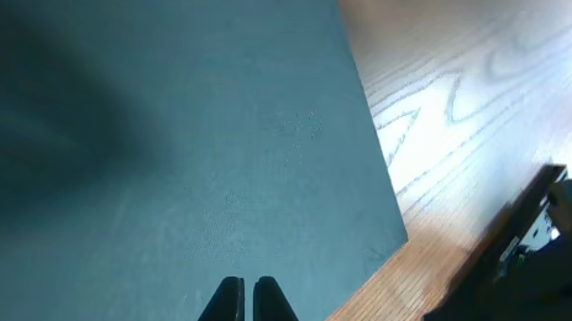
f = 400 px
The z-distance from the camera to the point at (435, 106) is 15.9 in.
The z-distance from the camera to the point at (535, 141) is 22.3 in.
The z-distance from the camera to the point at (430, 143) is 15.8 in.
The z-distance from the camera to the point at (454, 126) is 16.9 in.
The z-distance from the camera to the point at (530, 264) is 7.4 in.
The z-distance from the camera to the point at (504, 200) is 20.3 in.
